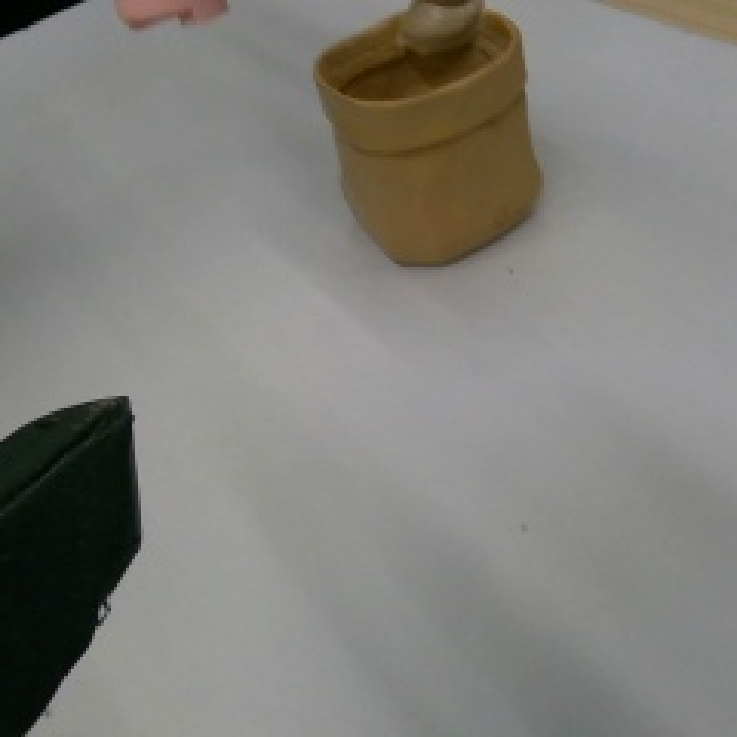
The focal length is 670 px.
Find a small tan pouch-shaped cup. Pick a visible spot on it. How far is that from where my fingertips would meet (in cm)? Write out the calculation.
Where the fingertips would meet: pixel (447, 407), depth ≈ 11.2 cm
Small tan pouch-shaped cup: pixel (425, 115), depth ≈ 22.6 cm
Ahead = object depth − fingertip depth = 22.6 − 11.2 = 11.4 cm
Right of the fingertips ≈ 0.1 cm
Down from the fingertips ≈ -9.2 cm
Distance = √(ahead² + right² + down²) = √(11.4² + 0.1² + (-9.2)²) = 14.6 cm
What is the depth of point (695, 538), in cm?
19.6
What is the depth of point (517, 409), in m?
0.233
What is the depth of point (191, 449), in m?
0.245
